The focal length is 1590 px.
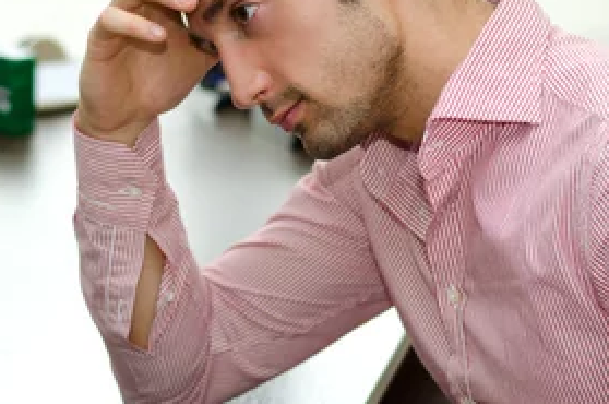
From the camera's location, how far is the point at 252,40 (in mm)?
1281

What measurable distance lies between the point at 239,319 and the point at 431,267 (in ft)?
0.75

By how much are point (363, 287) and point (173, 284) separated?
18 centimetres

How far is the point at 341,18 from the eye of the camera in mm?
1260

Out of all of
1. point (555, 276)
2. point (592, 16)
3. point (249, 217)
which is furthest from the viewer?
point (592, 16)

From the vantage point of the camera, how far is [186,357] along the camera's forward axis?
136 cm

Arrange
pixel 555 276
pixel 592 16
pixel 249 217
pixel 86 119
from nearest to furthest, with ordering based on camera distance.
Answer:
pixel 555 276 → pixel 86 119 → pixel 249 217 → pixel 592 16

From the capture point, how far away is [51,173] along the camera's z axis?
6.50 feet

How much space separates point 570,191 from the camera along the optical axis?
1.15 m

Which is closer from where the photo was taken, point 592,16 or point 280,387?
point 280,387

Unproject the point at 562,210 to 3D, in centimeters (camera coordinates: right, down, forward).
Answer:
(19, 1, 116)

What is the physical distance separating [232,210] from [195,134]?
306 millimetres

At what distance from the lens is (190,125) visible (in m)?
2.21

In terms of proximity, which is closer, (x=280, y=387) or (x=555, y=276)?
(x=555, y=276)

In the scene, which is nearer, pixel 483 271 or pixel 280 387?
pixel 483 271

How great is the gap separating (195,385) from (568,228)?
397mm

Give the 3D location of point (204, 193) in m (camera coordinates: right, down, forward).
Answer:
(-0.12, -0.01, 1.94)

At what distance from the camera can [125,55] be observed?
143 centimetres

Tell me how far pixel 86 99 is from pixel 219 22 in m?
0.20

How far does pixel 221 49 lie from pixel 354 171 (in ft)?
0.69

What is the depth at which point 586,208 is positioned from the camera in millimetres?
1137

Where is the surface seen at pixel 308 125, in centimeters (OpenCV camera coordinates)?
(0, -6, 130)

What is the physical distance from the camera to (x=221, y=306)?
1.46m
